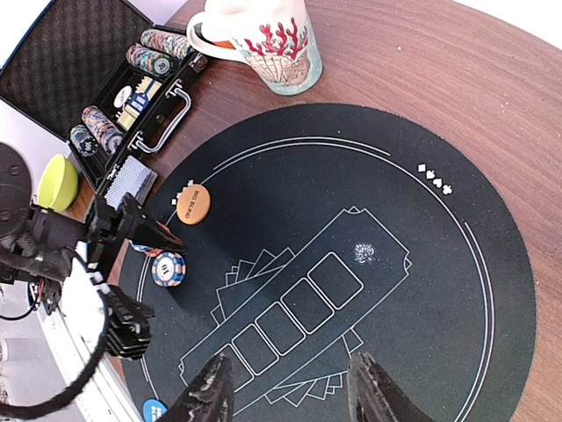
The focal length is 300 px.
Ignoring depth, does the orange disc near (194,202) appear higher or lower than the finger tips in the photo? In the photo, the orange disc near (194,202) appears higher than the finger tips.
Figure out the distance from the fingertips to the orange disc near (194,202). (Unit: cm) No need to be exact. I'd put it at 28 cm.
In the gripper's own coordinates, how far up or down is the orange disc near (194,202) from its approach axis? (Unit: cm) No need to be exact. It's 4 cm down.
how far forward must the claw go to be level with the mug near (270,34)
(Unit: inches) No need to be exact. 9 in along the approach axis.
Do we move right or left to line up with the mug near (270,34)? The mug near (270,34)? left.
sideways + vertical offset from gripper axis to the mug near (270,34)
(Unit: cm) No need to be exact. You'd move 2 cm left and 14 cm up.
